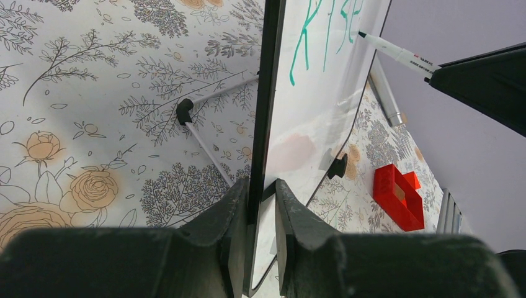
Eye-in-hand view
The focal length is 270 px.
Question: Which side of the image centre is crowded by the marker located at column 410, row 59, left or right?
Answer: Right

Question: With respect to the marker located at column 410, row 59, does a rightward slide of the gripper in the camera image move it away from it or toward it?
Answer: Toward it

